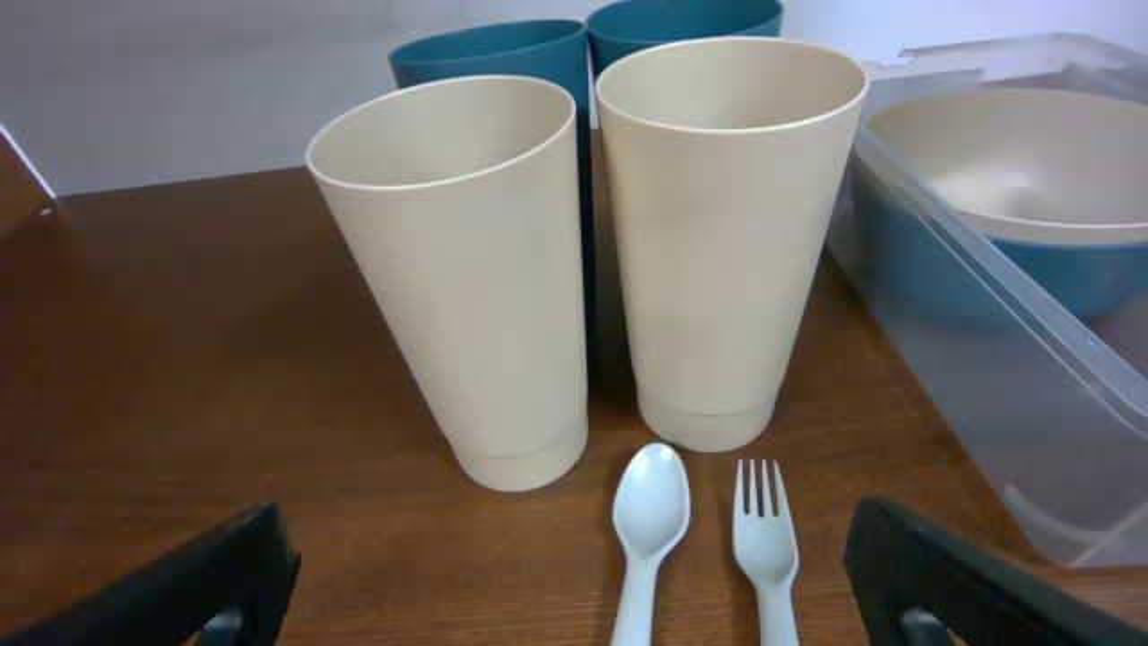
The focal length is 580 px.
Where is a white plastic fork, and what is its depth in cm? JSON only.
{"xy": [763, 528], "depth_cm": 24.5}
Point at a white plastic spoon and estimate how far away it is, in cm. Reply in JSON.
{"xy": [652, 501], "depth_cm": 25.7}
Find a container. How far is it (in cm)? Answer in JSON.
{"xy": [1030, 374], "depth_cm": 20.7}
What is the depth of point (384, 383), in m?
0.345
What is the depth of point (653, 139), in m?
0.180
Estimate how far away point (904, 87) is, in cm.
39.0
